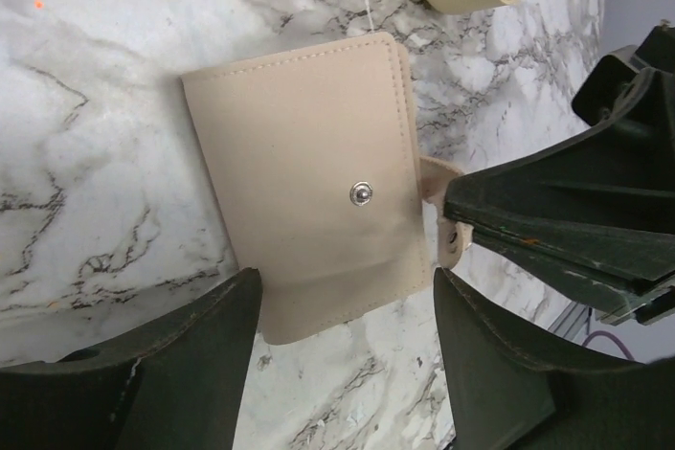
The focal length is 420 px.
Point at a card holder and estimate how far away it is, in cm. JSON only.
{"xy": [324, 177], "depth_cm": 15.1}
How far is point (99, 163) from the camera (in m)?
0.12
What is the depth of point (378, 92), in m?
0.15
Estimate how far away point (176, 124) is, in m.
0.14
